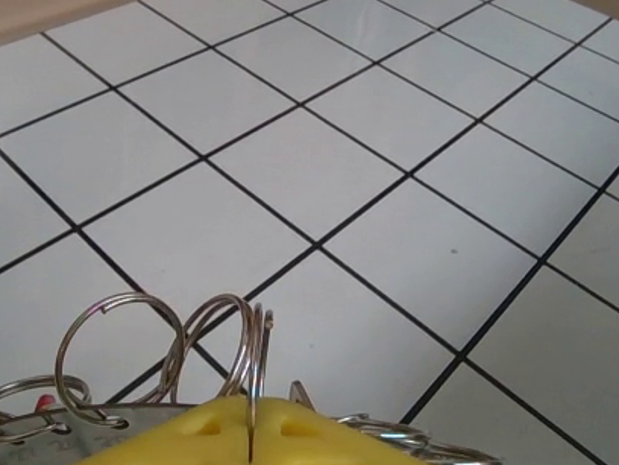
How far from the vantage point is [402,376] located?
12.27 inches

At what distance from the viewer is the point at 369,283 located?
13.75 inches

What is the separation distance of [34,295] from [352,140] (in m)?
0.243

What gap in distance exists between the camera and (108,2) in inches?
20.61

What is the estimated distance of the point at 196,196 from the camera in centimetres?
37.0

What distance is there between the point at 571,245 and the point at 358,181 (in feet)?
0.459

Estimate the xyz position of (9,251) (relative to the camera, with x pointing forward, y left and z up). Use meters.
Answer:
(0.315, 0.165, -0.011)

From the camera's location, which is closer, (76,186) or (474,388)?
(474,388)

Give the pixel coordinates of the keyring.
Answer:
[251,350]

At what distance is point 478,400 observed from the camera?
1.020ft

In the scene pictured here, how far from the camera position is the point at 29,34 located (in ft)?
1.513

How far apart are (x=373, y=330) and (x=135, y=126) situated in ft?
0.699

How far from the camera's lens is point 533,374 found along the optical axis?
1.076ft

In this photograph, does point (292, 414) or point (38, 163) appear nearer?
point (292, 414)

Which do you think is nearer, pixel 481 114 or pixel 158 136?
pixel 158 136

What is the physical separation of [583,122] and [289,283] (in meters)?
0.311

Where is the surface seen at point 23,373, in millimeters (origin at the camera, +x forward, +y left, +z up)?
(271, 134, -66)

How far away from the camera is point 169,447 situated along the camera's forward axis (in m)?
0.074
